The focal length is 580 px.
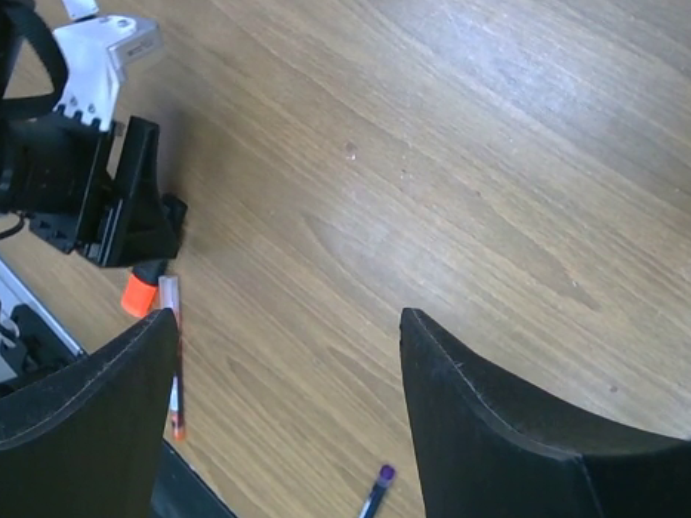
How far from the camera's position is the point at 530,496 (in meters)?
0.062

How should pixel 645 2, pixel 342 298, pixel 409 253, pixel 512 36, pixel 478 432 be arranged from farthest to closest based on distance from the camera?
pixel 342 298
pixel 409 253
pixel 512 36
pixel 645 2
pixel 478 432

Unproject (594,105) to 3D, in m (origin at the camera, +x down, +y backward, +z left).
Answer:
(-0.083, -0.318, -0.134)

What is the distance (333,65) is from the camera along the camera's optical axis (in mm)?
380

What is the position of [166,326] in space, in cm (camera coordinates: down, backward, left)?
(1.6, -13.5, 4.2)

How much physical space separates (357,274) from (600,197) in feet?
0.510

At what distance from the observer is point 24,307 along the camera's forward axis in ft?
1.830

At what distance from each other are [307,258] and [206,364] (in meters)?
0.134

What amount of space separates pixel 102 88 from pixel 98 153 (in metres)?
0.040

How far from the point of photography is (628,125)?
312 mm

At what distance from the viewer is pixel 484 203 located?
35.1 cm

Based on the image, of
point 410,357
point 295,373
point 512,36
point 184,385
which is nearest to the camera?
point 410,357

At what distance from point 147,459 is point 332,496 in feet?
1.125

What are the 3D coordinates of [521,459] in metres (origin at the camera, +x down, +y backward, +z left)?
(0.022, -0.064, -0.019)

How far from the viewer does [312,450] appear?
1.422 ft

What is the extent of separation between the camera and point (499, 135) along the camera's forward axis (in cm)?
34.2

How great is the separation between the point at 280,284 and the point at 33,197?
0.572ft

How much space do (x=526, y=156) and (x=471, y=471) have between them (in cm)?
28.1

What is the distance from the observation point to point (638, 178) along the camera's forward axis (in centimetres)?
31.4

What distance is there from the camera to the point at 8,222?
559 millimetres

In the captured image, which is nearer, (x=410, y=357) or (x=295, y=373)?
(x=410, y=357)

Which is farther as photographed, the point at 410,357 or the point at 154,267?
the point at 154,267
